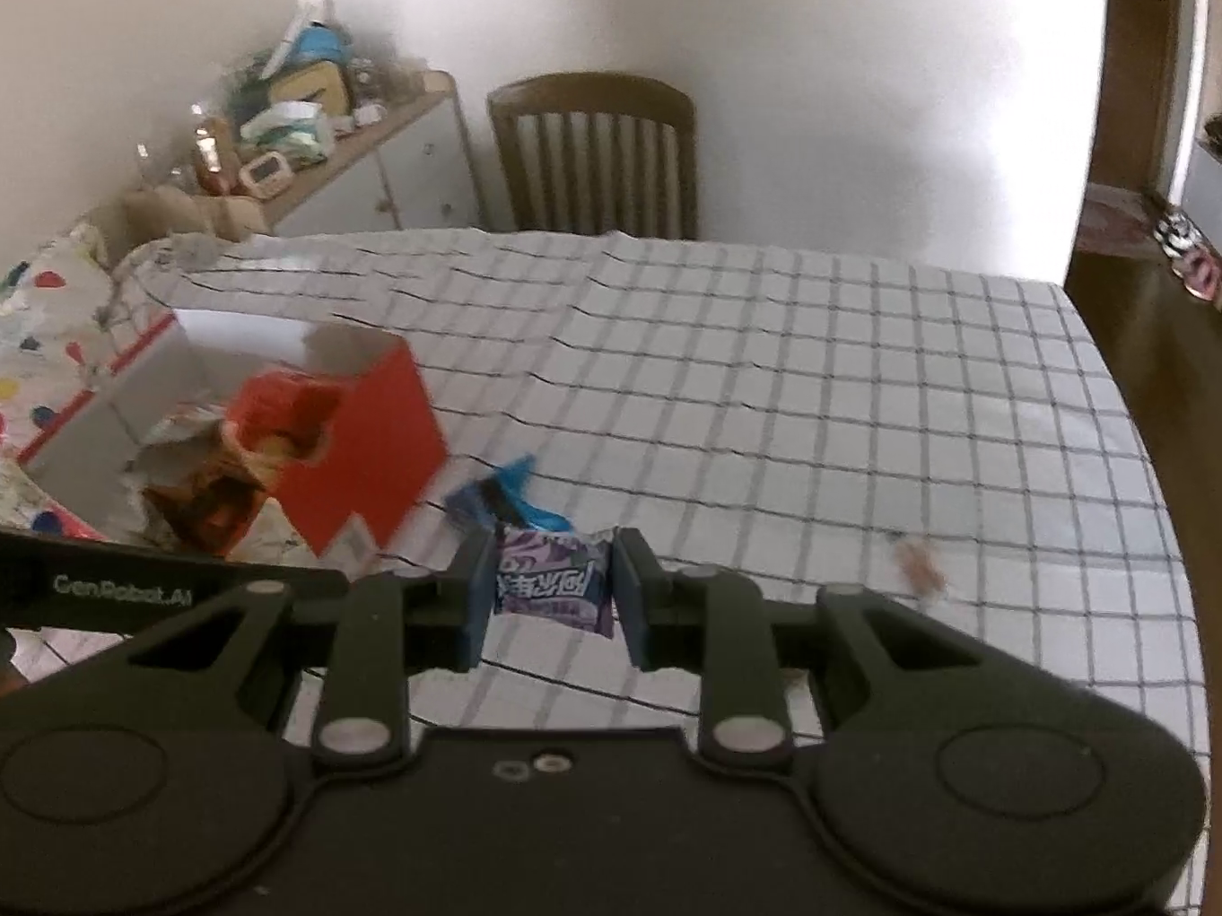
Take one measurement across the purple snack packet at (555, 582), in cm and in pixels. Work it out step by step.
Actual size ≈ 1.8 cm
Edge pixels: (554, 620), (558, 533)
Apparent size = √((558 - 554)² + (620 - 533)²) = 87 px
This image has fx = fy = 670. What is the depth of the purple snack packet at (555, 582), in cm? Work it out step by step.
Distance from the camera = focal length × actual size / apparent size = 670 × 1.8 / 87 = 13.9 cm
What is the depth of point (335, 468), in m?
0.37
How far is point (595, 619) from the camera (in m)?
0.13
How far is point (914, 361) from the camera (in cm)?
47.6
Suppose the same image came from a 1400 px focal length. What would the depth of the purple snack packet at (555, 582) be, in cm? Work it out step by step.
Distance from the camera = focal length × actual size / apparent size = 1400 × 1.8 / 87 = 29.0 cm
